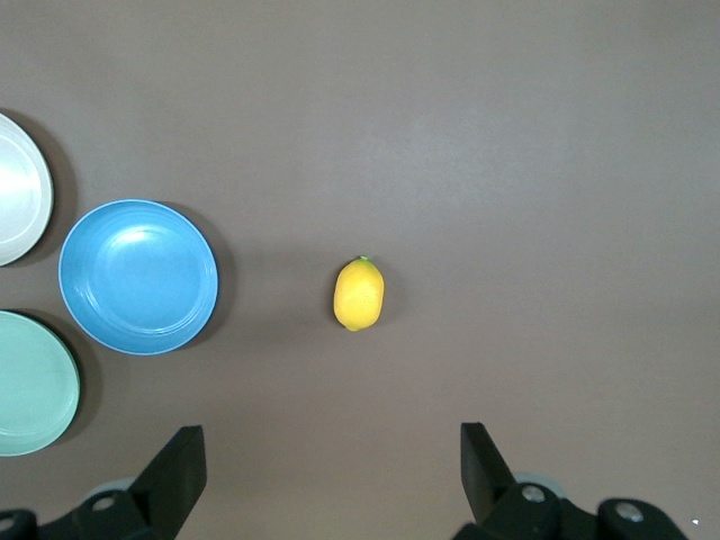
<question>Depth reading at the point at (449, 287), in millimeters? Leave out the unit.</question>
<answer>572</answer>
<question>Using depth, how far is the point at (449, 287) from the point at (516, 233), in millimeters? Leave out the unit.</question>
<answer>111</answer>
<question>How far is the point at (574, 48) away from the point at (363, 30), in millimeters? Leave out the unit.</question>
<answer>259</answer>
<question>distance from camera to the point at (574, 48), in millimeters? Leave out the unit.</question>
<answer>530</answer>
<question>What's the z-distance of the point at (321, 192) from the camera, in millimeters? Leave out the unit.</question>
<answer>553</answer>
